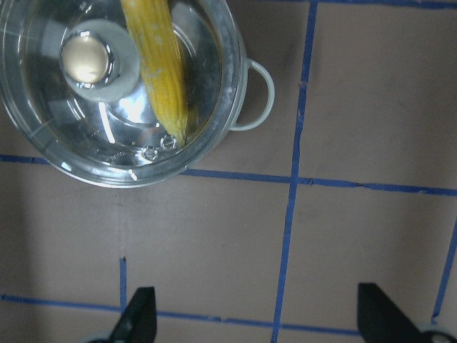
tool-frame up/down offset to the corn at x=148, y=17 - 19.8 cm up
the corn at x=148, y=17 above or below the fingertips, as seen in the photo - above
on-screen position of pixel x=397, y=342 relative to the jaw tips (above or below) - below
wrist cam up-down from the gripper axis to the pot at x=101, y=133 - 8.1 cm up
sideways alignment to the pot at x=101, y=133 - 16.5 cm left
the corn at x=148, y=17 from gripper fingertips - 29.3 cm
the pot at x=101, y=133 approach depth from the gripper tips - 23.9 cm
